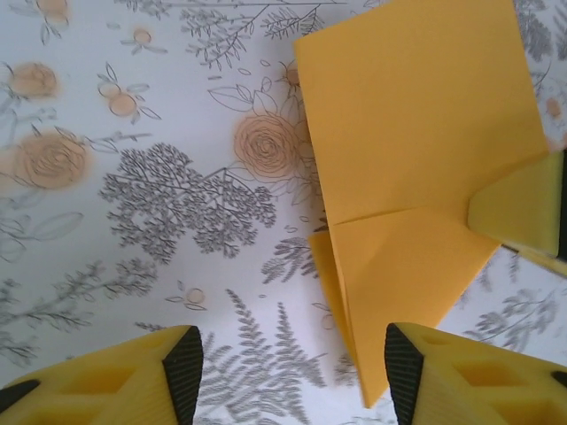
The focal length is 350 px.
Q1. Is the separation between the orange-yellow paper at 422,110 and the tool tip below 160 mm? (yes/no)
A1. yes

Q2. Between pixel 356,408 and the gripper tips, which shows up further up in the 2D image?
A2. the gripper tips

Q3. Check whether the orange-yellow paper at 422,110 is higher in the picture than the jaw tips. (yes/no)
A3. yes

